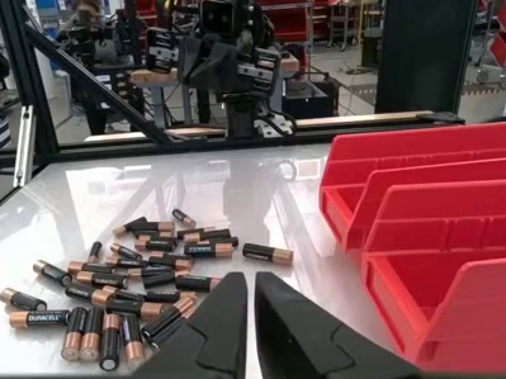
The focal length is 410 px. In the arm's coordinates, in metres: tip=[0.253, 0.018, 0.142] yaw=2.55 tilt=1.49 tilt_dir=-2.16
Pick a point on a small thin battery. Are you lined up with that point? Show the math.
Small thin battery: pixel (260, 252)
Going straight down, the gripper lands: below the image
Gap right in the image ≈ 0.029 m
Gap up in the image ≈ 0.258 m
Image right, in the arm's axes = (cos(yaw), sin(yaw)) = (cos(2.55), sin(2.55)) = (-0.830, 0.558)
Image up, in the arm's axes = (-sin(yaw), cos(yaw)) = (-0.558, -0.830)
Move = gap right × image right + gap up × image up = 0.029 × (-0.830, 0.558) + 0.258 × (-0.558, -0.830) = (-0.168, -0.198) m
Target = tip + move = (0.253, 0.018) + (-0.168, -0.198) = (0.085, -0.180) m
Length of the move = √((-0.168)² + (-0.198)²) = 0.260 m
Lined up (within 0.02 m)? 0.260 ≥ 0.02, so no
